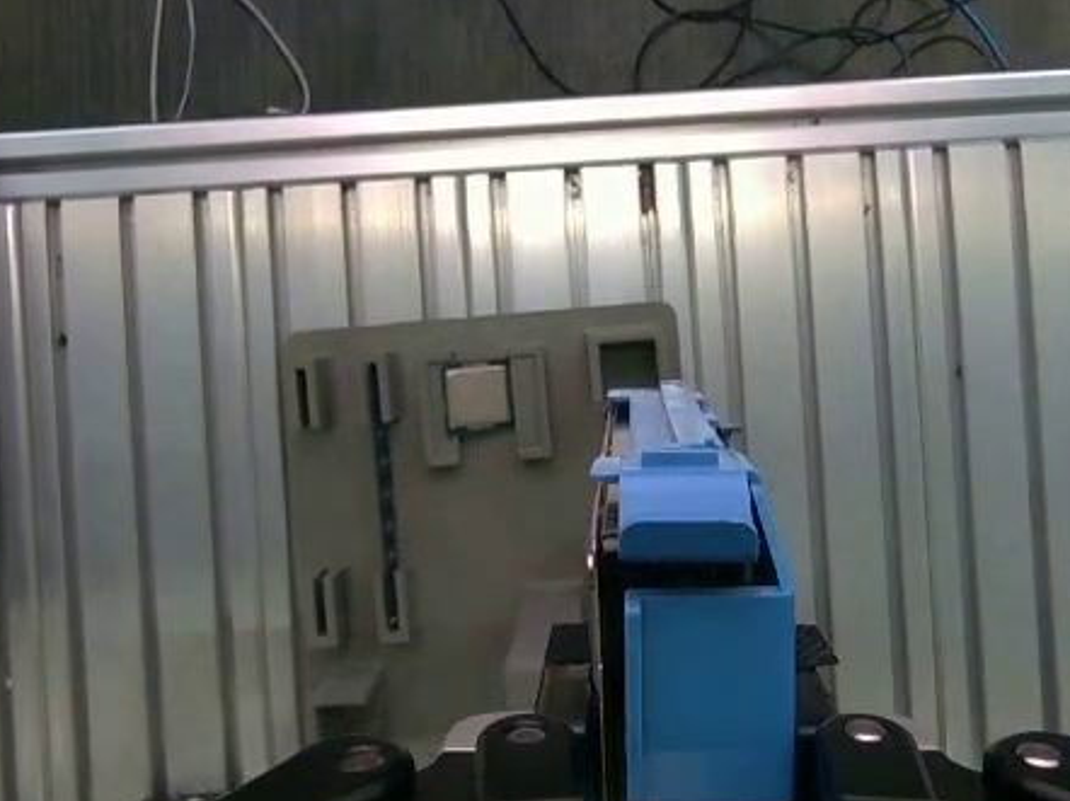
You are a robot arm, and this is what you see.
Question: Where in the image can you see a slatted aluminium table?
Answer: (1010,388)

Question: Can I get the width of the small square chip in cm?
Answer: 3.2

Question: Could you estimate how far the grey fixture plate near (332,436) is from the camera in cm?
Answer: 50.3

